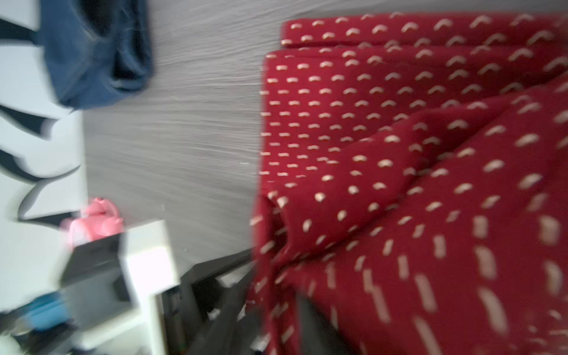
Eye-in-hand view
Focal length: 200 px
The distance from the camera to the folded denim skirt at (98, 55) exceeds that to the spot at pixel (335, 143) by 2.9 inches.
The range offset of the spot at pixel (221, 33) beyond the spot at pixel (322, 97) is 1.9 inches.
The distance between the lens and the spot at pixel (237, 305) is 3.3 inches.
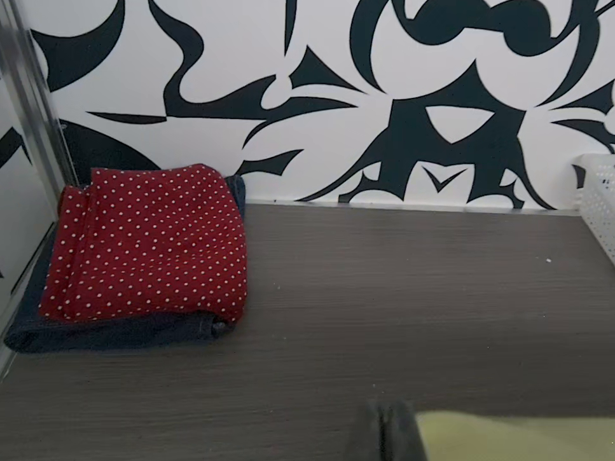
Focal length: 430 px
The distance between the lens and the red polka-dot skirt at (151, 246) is 22.1 inches.
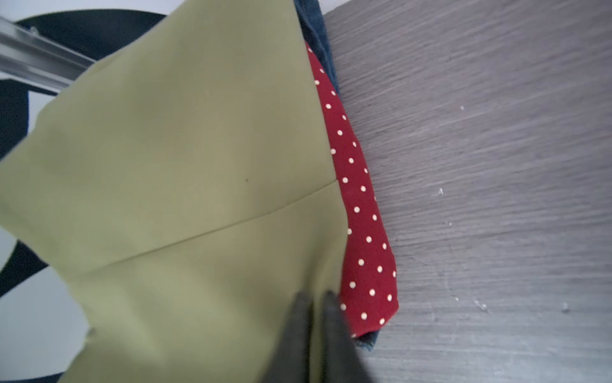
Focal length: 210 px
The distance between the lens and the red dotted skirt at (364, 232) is 4.7 inches.
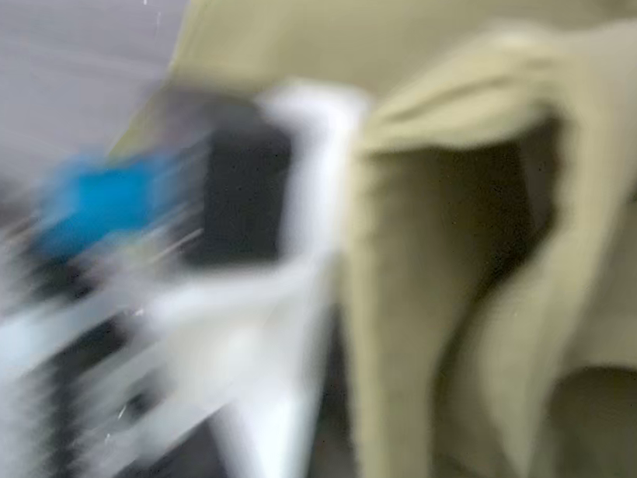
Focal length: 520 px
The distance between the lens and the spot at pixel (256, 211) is 4.2 inches.
